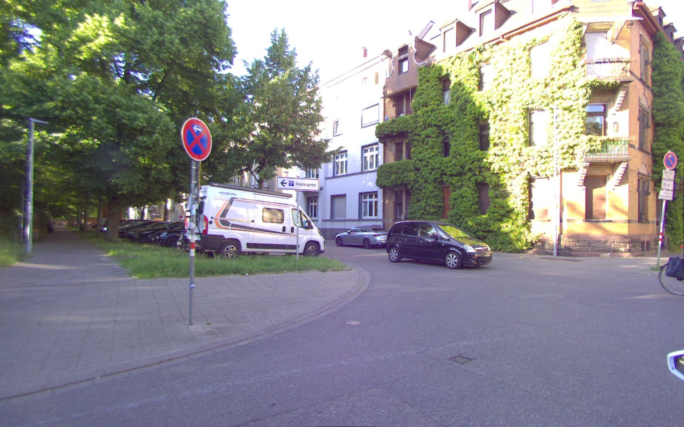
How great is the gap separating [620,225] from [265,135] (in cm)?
1708

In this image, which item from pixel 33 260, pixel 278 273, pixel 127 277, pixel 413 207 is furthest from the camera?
pixel 413 207

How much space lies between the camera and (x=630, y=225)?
17.2 m

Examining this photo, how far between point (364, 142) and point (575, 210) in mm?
15849

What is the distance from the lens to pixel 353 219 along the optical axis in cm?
2913

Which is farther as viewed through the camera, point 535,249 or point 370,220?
point 370,220

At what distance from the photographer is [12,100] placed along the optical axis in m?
12.5

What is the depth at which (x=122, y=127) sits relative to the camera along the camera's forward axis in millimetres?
15234

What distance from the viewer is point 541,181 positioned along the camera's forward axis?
17882mm

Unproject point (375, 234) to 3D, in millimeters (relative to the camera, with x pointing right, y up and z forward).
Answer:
(1956, -1131, 22036)

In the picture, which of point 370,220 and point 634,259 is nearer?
point 634,259

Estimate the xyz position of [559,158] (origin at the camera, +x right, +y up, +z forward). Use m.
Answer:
(10.35, 2.69, 16.92)

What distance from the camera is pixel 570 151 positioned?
1680 cm

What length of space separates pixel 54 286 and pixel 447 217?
61.3 ft

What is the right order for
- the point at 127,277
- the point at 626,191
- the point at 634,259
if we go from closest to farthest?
1. the point at 127,277
2. the point at 634,259
3. the point at 626,191

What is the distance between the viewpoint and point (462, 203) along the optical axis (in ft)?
67.3

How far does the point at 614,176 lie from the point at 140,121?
68.5 ft

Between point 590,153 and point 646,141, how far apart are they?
5.90m

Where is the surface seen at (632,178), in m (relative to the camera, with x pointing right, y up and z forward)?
(14.23, 1.80, 17.36)

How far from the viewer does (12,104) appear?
13812 mm

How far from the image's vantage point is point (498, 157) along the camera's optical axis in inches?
755

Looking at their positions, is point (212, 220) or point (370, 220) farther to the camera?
point (370, 220)

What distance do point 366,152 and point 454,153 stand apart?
9066 millimetres
